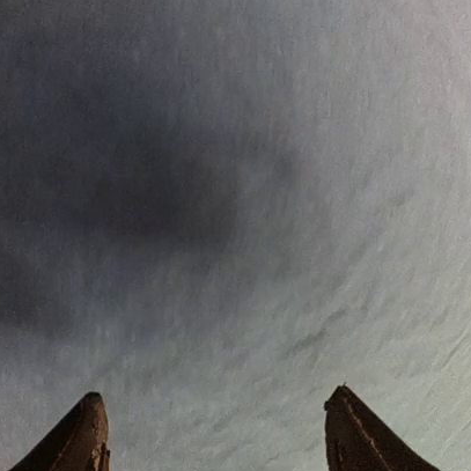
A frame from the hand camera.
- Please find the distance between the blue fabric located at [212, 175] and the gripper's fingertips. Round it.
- 3in
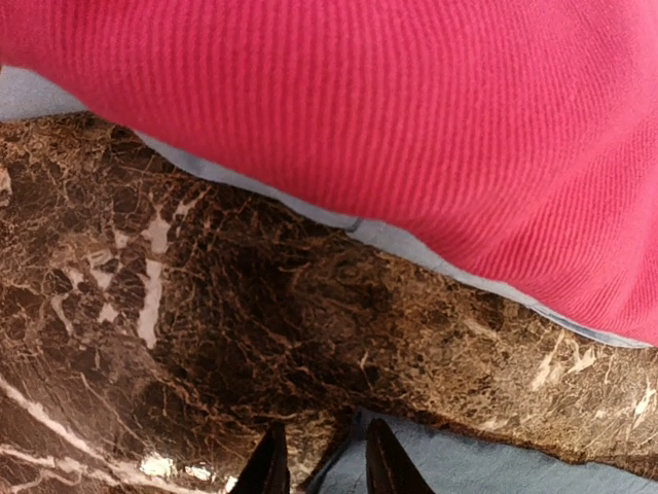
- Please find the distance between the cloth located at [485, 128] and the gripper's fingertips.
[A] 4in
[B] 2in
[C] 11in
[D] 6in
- A
